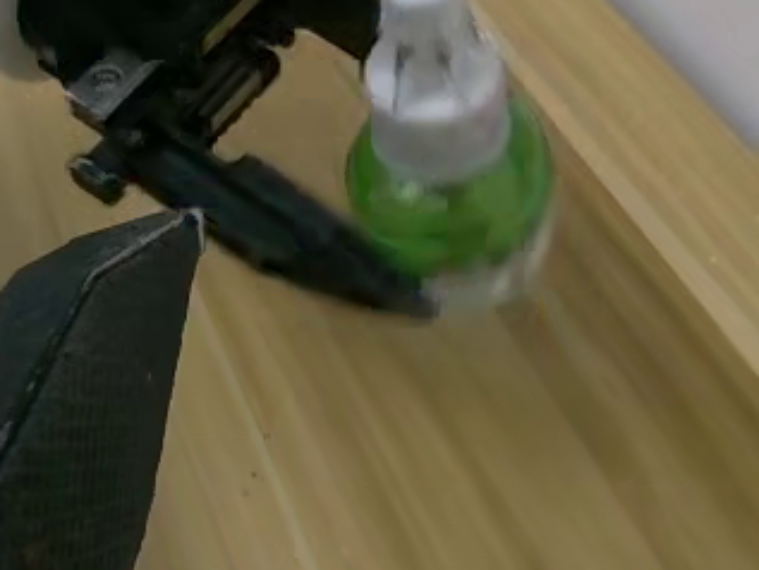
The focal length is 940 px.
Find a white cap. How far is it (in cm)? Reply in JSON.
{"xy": [434, 75], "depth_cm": 18.5}
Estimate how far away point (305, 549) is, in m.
0.24
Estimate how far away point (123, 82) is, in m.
0.20
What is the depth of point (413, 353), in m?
0.28
